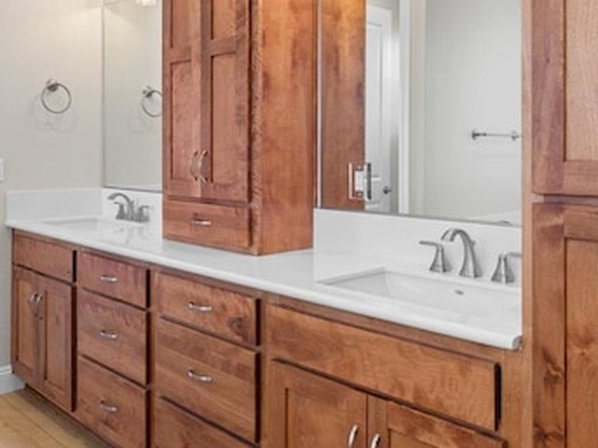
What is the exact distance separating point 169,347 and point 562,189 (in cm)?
141

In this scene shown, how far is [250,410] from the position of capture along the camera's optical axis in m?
1.84

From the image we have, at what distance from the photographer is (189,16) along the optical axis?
2382 millimetres

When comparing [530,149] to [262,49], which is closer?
[530,149]

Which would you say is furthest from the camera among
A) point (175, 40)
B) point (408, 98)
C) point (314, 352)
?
point (175, 40)

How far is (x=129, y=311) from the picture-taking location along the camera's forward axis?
2.31m

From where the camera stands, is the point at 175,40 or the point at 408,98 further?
the point at 175,40

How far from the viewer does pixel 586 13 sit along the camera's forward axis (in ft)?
3.69

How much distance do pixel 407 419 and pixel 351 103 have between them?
117cm

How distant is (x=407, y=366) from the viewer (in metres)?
1.46

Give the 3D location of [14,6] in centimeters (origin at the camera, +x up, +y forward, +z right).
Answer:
(114, 311, -150)

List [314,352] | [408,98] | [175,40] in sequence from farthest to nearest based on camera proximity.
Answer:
[175,40] > [408,98] > [314,352]

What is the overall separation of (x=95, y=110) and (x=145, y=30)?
63 centimetres

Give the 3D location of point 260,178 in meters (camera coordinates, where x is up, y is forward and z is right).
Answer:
(0.16, 2.18, -0.14)

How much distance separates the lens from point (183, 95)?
245 cm

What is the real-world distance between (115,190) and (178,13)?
1.34m

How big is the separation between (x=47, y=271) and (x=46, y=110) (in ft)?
3.17

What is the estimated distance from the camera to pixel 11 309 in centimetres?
324

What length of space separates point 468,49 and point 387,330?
97 cm

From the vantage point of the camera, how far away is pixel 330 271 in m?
1.91

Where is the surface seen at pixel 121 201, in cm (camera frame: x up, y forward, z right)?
(13, 340, -99)

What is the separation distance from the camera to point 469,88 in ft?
6.35

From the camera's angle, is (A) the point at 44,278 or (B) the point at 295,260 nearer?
(B) the point at 295,260
